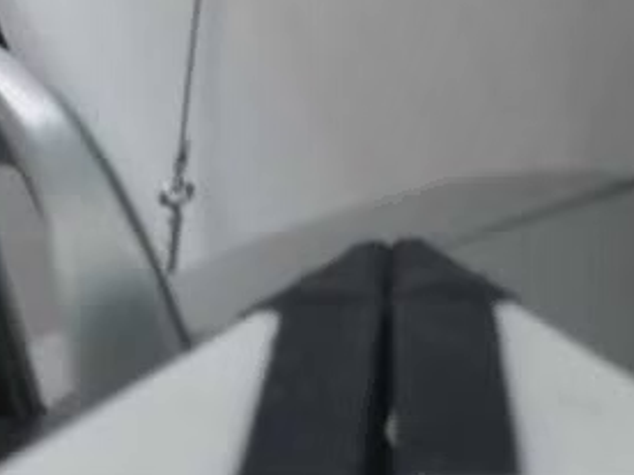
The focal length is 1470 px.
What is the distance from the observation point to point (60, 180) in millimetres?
171

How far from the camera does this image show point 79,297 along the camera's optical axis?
169 mm

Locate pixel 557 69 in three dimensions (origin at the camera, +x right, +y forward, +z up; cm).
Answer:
(6.3, 38.5, 4.4)

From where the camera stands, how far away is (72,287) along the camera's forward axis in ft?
0.56

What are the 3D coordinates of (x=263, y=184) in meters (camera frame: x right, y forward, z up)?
(-0.021, 0.575, 0.021)

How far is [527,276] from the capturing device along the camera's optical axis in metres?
0.28

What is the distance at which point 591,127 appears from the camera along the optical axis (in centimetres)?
38.5

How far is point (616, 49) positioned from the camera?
14.21 inches

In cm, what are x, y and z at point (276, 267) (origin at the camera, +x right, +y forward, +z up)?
(-0.9, 31.9, -0.7)

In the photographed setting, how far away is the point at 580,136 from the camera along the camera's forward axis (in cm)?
39.1

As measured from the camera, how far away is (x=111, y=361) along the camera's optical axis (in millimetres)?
168

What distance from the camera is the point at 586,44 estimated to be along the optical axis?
0.37 m
